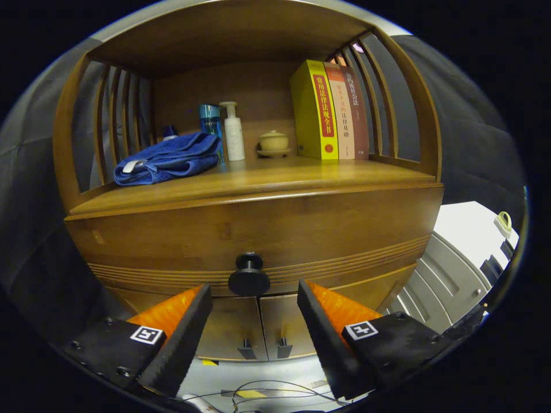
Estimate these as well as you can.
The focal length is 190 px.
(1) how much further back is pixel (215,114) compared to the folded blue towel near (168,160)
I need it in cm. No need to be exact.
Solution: 16cm
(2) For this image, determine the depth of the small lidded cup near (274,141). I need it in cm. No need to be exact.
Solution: 42cm
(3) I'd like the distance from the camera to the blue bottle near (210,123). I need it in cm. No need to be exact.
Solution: 41cm
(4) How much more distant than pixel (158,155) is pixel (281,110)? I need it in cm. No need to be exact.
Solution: 22cm
